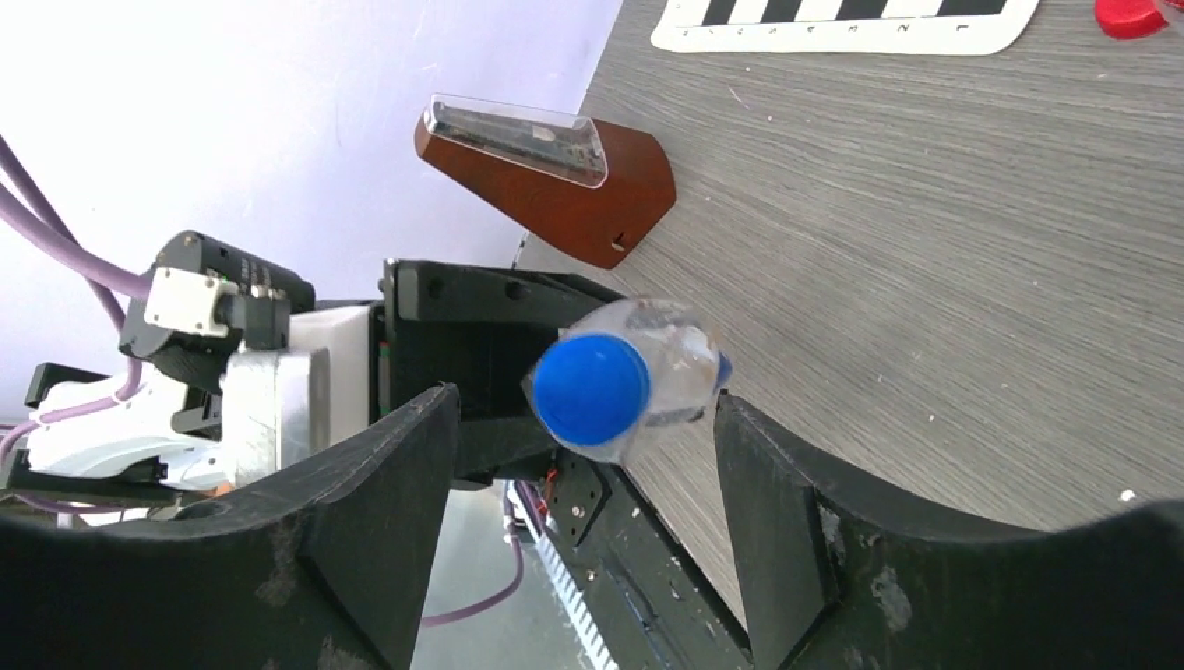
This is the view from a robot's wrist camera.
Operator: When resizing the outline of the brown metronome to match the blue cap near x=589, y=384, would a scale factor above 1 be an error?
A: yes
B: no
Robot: A
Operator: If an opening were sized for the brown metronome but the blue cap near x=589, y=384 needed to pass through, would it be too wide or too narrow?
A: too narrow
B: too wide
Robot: B
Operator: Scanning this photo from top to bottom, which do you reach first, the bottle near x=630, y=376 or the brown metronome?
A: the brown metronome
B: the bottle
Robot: A
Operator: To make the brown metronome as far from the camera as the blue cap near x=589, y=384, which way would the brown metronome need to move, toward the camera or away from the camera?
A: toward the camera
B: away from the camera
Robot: A
